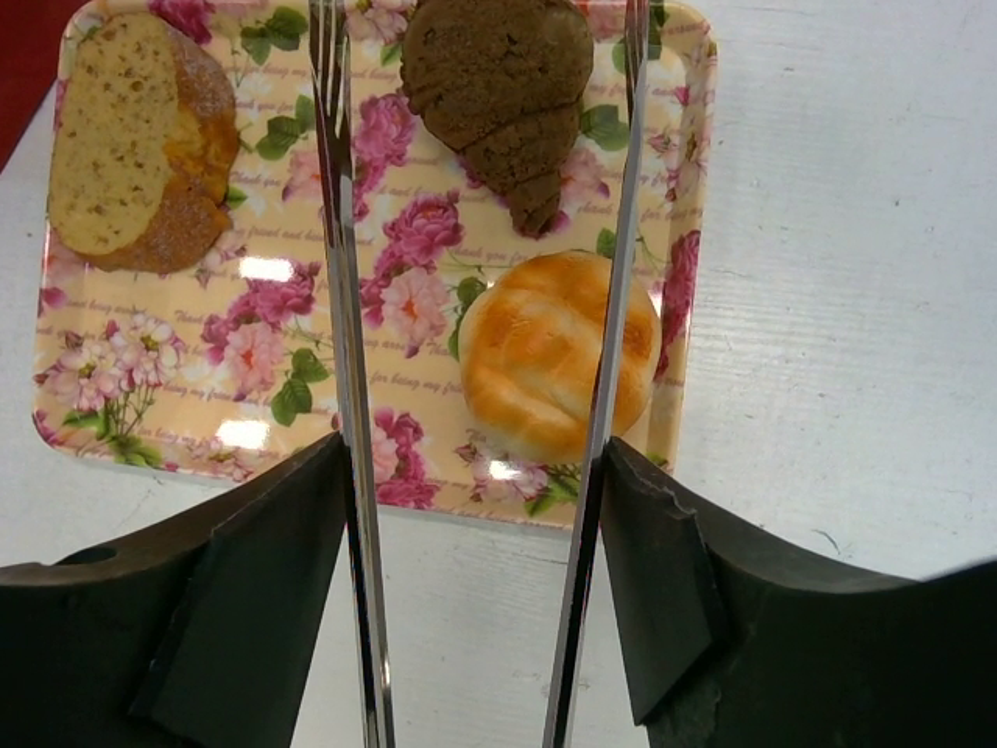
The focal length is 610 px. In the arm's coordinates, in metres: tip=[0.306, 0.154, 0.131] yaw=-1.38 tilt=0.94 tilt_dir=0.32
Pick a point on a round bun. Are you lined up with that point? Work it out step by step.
Round bun: pixel (531, 331)
Going straight down, the gripper lands at: (516, 436)
Error right in the image ≈ 0.006 m
Error up in the image ≈ 0.037 m
Image right, in the arm's axes = (cos(yaw), sin(yaw)) = (cos(-1.38), sin(-1.38)) = (0.190, -0.982)
Image up, in the arm's axes = (-sin(yaw), cos(yaw)) = (0.982, 0.190)
Move = error right × image right + error up × image up = 0.006 × (0.190, -0.982) + 0.037 × (0.982, 0.190) = (0.037, 0.001) m
Target = tip + move = (0.306, 0.154) + (0.037, 0.001) = (0.343, 0.155) m
Distance to move = √(0.037² + 0.001²) = 0.037 m
Lined up (within 0.02 m)? 0.037 ≥ 0.02, so no
